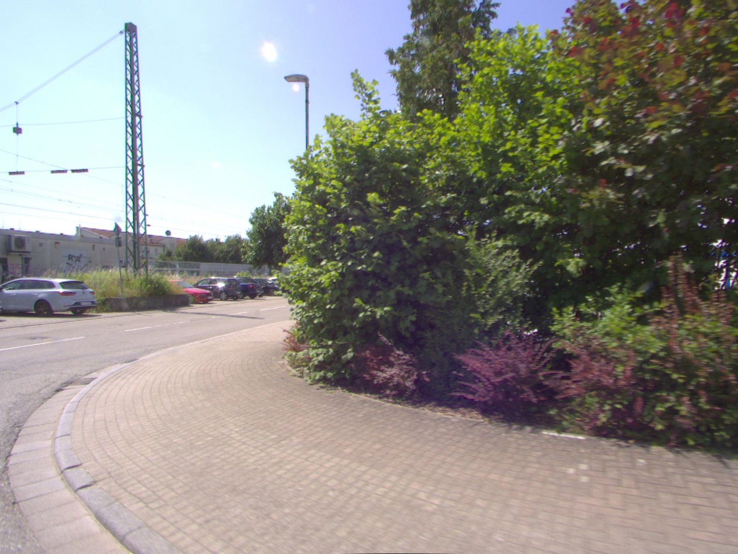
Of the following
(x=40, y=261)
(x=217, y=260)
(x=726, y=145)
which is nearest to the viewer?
(x=726, y=145)

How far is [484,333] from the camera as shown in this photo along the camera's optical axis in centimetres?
501

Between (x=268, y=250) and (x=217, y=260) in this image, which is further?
(x=217, y=260)

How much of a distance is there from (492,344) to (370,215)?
2215 millimetres

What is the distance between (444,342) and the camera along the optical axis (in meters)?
5.32

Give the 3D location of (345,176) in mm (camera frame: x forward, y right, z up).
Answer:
(5936, -301, 1256)

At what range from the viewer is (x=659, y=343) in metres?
3.57

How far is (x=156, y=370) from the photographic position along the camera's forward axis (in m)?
7.86

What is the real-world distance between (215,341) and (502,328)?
8615 mm

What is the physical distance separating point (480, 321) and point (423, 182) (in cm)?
278

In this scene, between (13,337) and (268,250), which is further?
(268,250)

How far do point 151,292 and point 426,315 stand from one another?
64.7ft

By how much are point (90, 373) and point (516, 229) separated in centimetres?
734

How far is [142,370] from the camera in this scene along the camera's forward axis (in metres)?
7.93

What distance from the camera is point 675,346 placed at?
3509mm

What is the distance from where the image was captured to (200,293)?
26551 mm

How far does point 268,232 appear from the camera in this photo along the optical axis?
40.2 m

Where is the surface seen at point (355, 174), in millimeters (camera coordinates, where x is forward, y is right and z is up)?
(5855, -157, 1258)

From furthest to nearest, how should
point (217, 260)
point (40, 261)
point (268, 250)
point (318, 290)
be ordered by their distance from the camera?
point (217, 260)
point (268, 250)
point (40, 261)
point (318, 290)

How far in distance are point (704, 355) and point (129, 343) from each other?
1189 centimetres

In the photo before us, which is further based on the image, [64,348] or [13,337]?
[13,337]

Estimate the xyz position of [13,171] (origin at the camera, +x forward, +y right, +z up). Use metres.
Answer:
(25.07, -18.58, 5.33)

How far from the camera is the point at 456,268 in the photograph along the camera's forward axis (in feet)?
18.5
